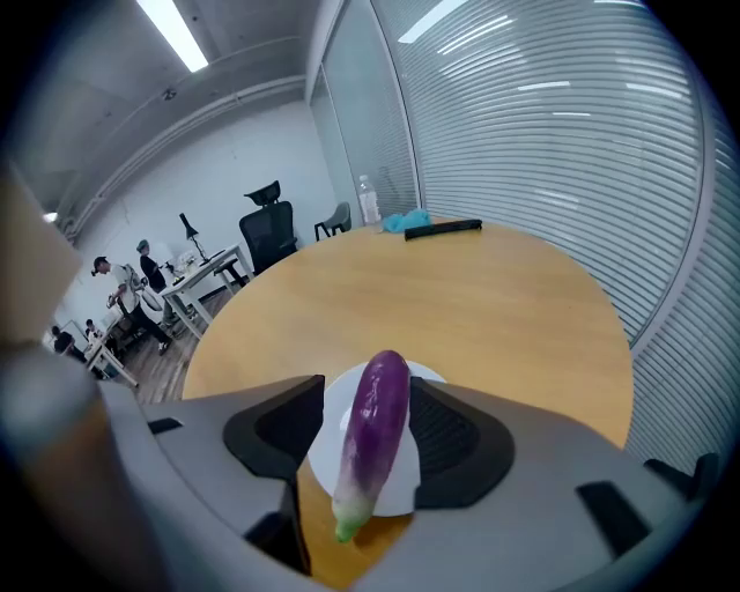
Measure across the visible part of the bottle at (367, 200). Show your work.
Actual size: about 19.5 cm
Edge pixels: (363, 174), (372, 225)
Apparent size = sqrt((372 - 363)^2 + (225 - 174)^2) = 52 px
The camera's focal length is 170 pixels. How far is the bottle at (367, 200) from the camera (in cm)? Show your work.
Depth = focal length * actual size / apparent size = 170 * 19.5 / 52 = 63.8 cm
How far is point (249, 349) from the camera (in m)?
0.283
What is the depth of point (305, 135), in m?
2.102
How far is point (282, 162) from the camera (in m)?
2.190
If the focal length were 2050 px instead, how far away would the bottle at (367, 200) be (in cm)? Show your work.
Depth = focal length * actual size / apparent size = 2050 * 19.5 / 52 = 768.8 cm
